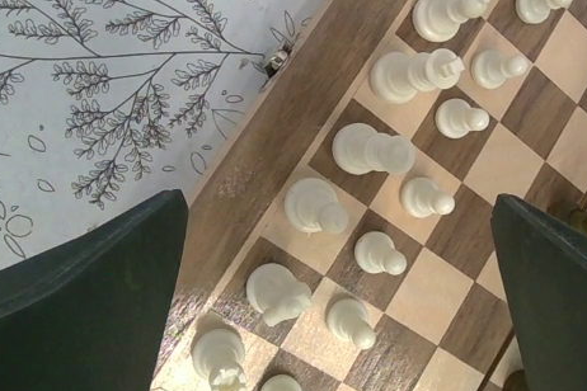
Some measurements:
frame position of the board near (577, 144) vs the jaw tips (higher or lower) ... higher
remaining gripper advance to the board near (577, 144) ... 2.9 inches
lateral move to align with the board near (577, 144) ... right 4.1 inches
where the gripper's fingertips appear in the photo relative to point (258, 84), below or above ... below
